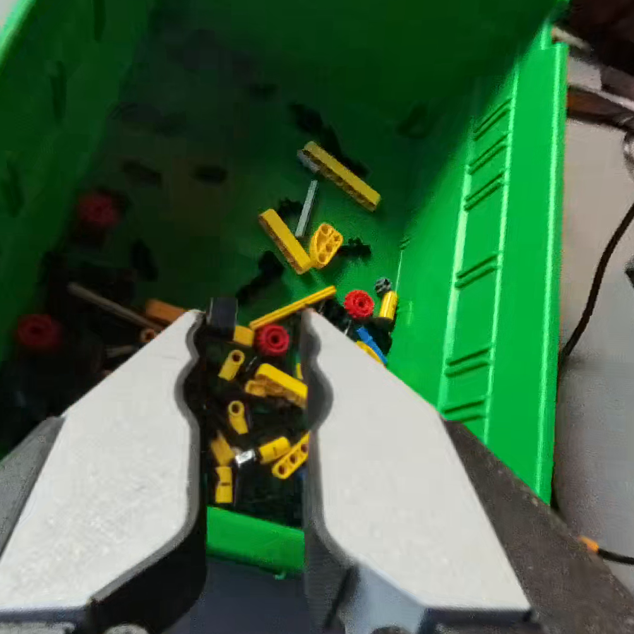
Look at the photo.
(1) I need the actual distance from the spot at (x=364, y=88) to the spot at (x=60, y=411), not the on-screen one. Use a full sentence.
Solution: The real-world distance between the spot at (x=364, y=88) and the spot at (x=60, y=411) is approximately 10.2 inches.
(2) Which is nearer in depth, the spot at (x=366, y=564) or the spot at (x=142, y=292)? Use a full sentence.
Solution: Of the spot at (x=366, y=564) and the spot at (x=142, y=292), the one in front from the camera's view is the spot at (x=366, y=564).
(3) Distance of the spot at (x=364, y=88) from the lens? Use a full sentence.
Solution: Measured from the camera, the spot at (x=364, y=88) is 13.2 inches away.
(4) camera to the spot at (x=185, y=442) distance pls
Use a full sentence.
Solution: The picture puts the spot at (x=185, y=442) at a depth of 3.3 inches.
(5) In terms of distance to the camera, which is greater: the spot at (x=60, y=411) or the spot at (x=87, y=535)? Use a full sentence.
Solution: In this photo, of the spot at (x=60, y=411) and the spot at (x=87, y=535), the more distant one is the spot at (x=60, y=411).
(6) So how far away from us is the spot at (x=328, y=78) in this picture? Use a full sentence.
Solution: The spot at (x=328, y=78) lies at roughly 13.0 inches from the camera.
(7) What is the Euclidean distance between the spot at (x=328, y=78) and the spot at (x=185, y=442)? Use a full sentence.
Solution: The vector from the spot at (x=328, y=78) to the spot at (x=185, y=442) has a length of 11.7 inches.
